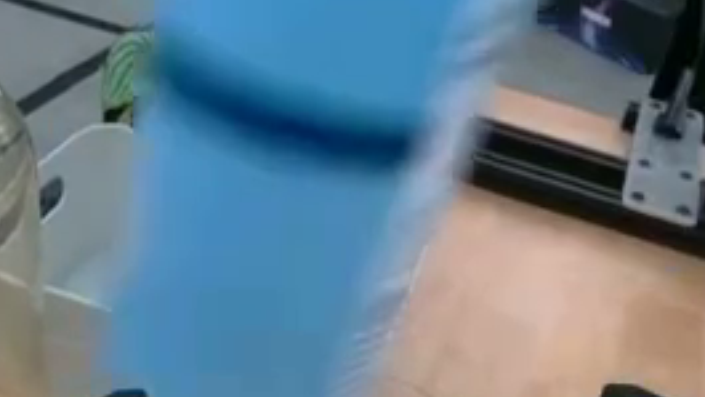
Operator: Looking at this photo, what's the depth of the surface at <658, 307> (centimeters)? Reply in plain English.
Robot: The camera is 54.4 cm from the surface at <658, 307>.
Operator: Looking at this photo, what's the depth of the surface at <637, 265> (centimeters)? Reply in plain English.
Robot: Looks like 58.0 cm.
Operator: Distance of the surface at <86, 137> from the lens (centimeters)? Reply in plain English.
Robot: Approximately 45.0 cm.
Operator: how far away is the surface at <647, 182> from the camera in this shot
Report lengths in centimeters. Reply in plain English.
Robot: Somewhere near 63.0 cm.
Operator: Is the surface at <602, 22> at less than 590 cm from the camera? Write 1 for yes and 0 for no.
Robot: 1
